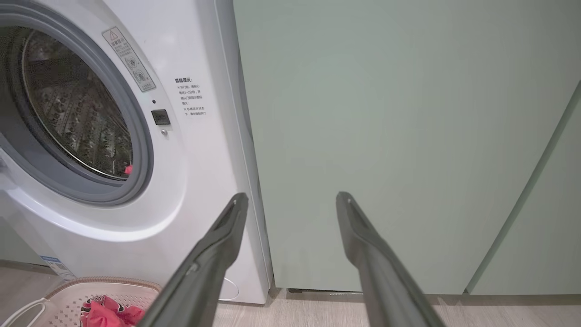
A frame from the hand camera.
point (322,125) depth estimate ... 30.9 cm
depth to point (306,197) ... 37.7 cm
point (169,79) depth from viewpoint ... 28.1 cm
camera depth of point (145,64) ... 29.1 cm
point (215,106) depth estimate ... 29.5 cm
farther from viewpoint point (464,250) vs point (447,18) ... point (464,250)
